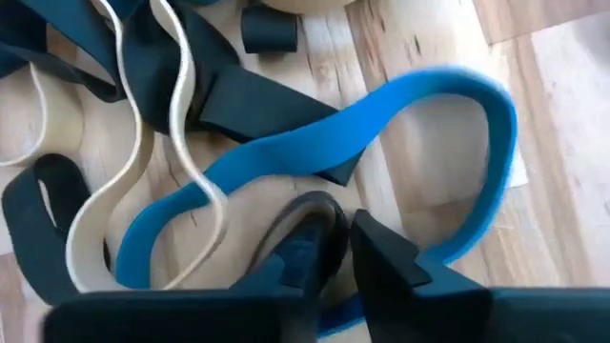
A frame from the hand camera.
How far away from the viewer does the spot at <19, 282> sit?
It's roughly 13.2 centimeters from the lens.
What's the depth to the spot at <342, 46>?
The spot at <342, 46> sits about 11.6 centimeters away.
Please determine how far apart the spot at <274, 43> and the spot at <394, 38> are.
Best guess: 4.3 centimeters.
